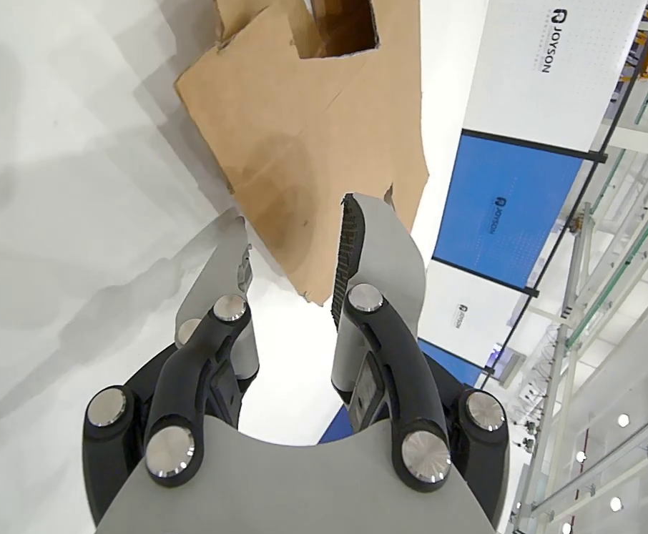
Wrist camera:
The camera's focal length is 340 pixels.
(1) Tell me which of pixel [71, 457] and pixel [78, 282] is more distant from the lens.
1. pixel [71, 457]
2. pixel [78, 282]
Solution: 1
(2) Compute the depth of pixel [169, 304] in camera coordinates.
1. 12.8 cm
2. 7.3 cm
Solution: 1
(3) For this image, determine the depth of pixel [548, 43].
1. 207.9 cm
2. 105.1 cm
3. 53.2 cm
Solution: 1
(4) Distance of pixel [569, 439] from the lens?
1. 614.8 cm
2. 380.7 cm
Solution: 1
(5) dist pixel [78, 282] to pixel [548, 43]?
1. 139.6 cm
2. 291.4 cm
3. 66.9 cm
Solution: 2
